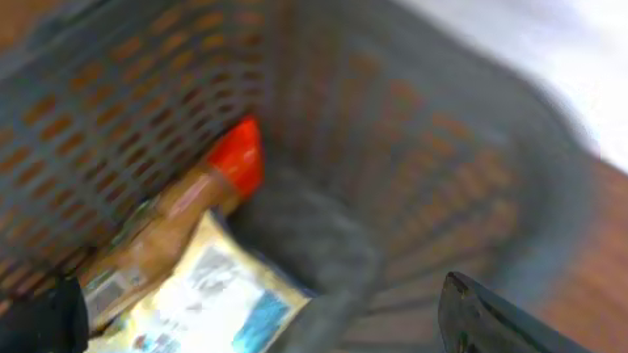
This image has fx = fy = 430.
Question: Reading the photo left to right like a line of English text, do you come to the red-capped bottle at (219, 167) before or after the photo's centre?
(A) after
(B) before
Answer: (B)

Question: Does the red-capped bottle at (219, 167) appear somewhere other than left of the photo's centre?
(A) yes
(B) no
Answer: (B)

